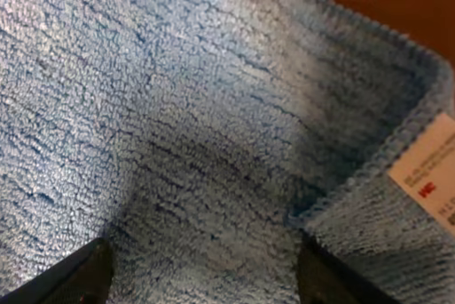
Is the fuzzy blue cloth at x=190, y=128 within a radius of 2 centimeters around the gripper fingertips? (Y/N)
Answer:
N
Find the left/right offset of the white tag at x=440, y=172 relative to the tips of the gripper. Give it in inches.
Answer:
3 inches right
